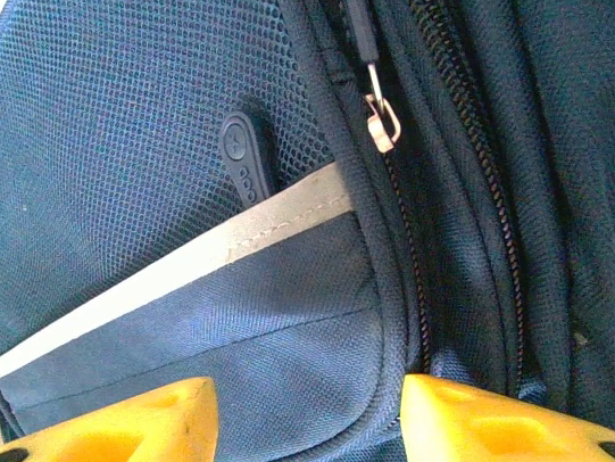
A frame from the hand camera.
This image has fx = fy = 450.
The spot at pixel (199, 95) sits 10.4 centimeters from the camera.
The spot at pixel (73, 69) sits 12.6 centimeters from the camera.
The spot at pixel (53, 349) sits 17.3 centimeters from the camera.
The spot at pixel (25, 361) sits 19.0 centimeters from the camera.
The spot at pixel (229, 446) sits 12.6 centimeters from the camera.
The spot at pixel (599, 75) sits 8.0 centimeters from the camera.
